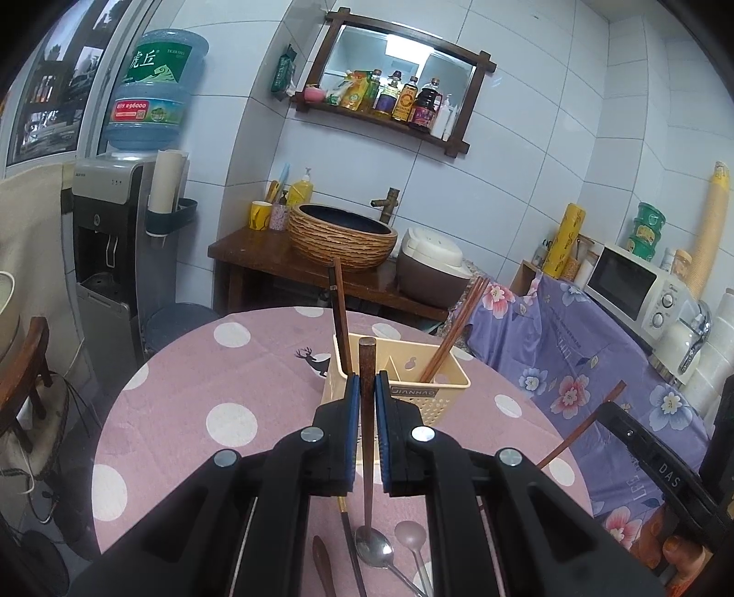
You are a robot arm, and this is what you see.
**quick check: the spot at (515, 258) or the spot at (311, 329) closer to cam?**
The nearer one is the spot at (311, 329).

**quick check: the spot at (333, 71) or the spot at (136, 298) closer to cam?**
The nearer one is the spot at (136, 298).

**quick check: the spot at (602, 335) or the spot at (422, 150) closer to cam?**
The nearer one is the spot at (602, 335).

**Judge whether the spot at (498, 399) lies more than 80 cm away from the camera.**
No

**Work out how far the spot at (422, 150) is from the spot at (136, 298).**
It comes to 121.4 cm.

